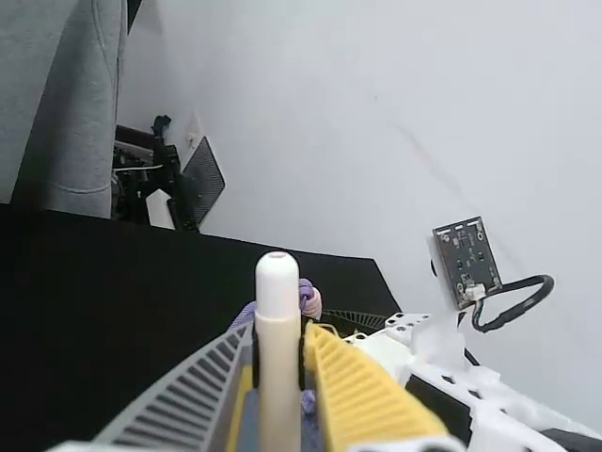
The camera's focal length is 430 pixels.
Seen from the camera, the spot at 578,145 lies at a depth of 66.9 centimetres.
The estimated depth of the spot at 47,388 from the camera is 39.2 centimetres.
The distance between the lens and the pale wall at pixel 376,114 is 98.3 centimetres.
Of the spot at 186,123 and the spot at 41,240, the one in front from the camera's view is the spot at 41,240.
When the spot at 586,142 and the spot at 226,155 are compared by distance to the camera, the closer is the spot at 586,142.
